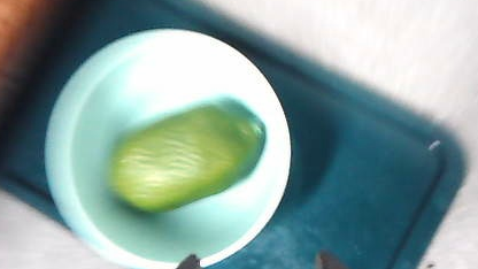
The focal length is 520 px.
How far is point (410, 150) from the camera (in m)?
0.30
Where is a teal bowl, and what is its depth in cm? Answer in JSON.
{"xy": [151, 74], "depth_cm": 28.7}
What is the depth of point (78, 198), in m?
0.27
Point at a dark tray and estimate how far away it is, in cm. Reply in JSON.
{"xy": [376, 177], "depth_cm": 30.1}
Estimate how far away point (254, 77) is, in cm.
25.8
